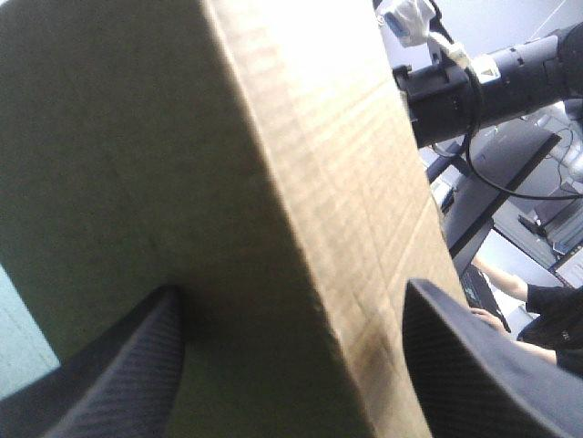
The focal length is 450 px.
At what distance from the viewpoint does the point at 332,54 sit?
139mm

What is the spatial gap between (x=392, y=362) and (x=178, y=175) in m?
0.08

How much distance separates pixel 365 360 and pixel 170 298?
0.05 meters

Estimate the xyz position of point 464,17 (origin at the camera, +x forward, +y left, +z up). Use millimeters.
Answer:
(2475, -962, 973)

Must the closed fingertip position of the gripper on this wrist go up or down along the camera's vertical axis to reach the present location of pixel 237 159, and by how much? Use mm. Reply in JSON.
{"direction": "up", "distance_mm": 39}

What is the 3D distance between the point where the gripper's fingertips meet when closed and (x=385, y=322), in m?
0.03

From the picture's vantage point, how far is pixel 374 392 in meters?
0.11

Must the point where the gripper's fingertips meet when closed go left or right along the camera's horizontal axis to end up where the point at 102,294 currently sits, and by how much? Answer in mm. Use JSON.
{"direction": "left", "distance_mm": 53}

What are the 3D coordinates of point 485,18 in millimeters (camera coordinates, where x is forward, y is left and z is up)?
(2469, -1072, 965)

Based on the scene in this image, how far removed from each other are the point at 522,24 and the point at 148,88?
2.85 meters

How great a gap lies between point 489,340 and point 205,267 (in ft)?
0.21

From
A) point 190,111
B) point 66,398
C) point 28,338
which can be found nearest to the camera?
point 66,398

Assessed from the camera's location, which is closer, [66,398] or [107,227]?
[66,398]

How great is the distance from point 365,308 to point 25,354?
1.212 ft

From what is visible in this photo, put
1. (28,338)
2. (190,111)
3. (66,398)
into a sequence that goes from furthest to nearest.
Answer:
1. (28,338)
2. (190,111)
3. (66,398)

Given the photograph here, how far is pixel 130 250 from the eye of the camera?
0.384 ft

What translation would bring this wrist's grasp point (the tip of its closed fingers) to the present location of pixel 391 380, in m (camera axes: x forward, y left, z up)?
(0.003, -0.027, -0.019)

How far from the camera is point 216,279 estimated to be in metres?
0.11

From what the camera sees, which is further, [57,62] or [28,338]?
[28,338]

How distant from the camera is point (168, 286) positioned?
11.4cm

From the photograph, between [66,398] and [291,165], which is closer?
[66,398]

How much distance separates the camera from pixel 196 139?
9.8 cm

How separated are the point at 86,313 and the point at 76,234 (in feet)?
0.09

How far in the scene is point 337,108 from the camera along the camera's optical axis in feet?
0.44

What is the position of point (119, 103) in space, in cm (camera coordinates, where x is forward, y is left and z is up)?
(10.2, 3.8, 2.1)

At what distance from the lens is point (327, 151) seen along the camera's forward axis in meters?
0.12

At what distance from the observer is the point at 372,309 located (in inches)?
4.86
